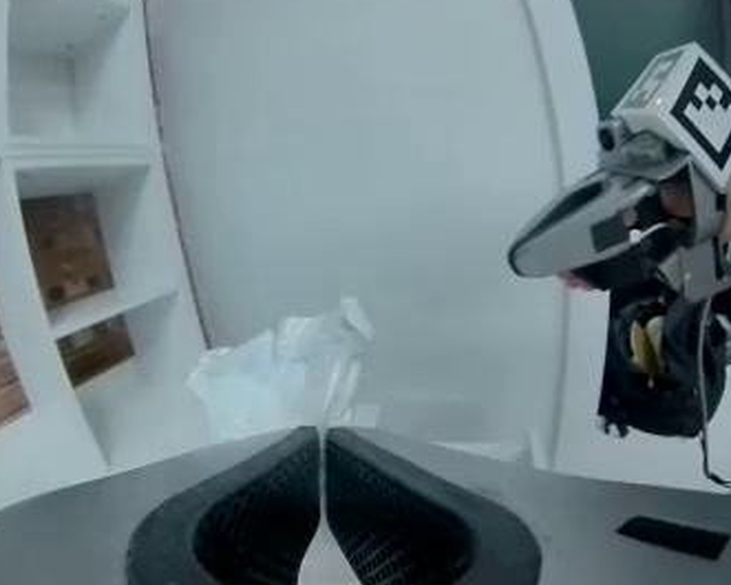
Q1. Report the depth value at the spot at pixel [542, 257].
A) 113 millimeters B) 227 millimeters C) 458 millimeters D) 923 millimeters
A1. B) 227 millimeters

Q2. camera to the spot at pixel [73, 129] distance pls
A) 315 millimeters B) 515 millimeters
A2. B) 515 millimeters

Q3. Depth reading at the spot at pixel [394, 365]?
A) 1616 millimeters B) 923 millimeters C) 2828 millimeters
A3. B) 923 millimeters

